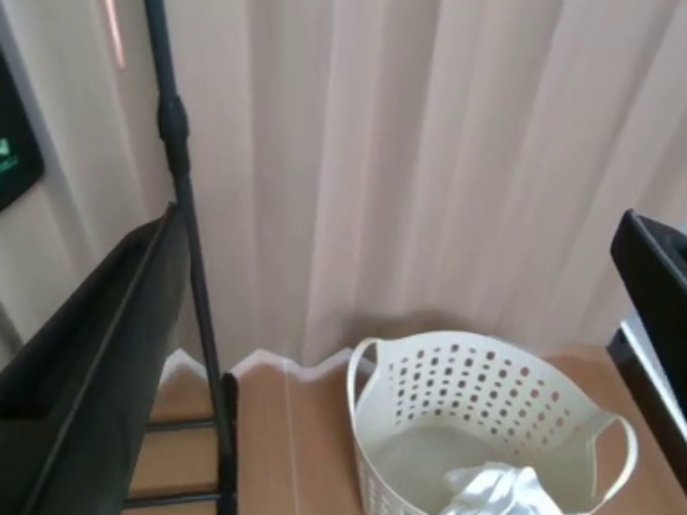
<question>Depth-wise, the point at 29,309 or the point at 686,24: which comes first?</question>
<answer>the point at 686,24</answer>
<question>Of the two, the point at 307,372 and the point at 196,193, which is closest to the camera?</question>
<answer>the point at 196,193</answer>
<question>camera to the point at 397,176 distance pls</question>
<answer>1047 mm</answer>
